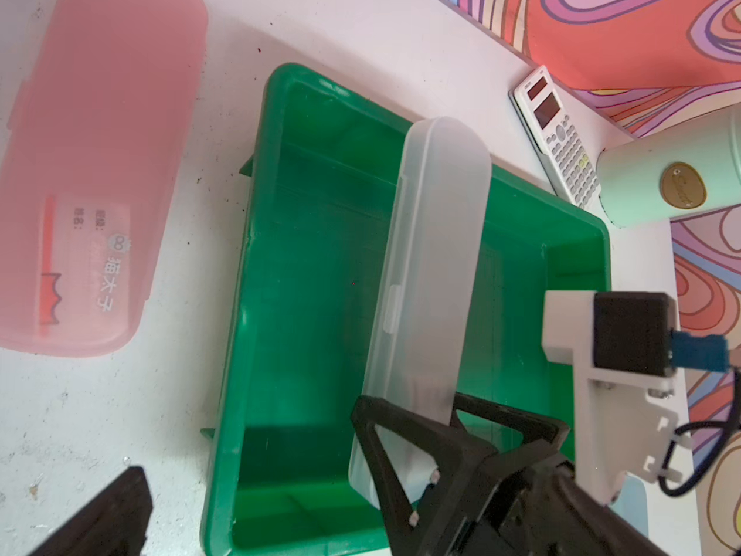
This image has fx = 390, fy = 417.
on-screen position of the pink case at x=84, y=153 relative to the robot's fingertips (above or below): above
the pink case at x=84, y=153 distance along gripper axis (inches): 5.7
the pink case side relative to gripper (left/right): left
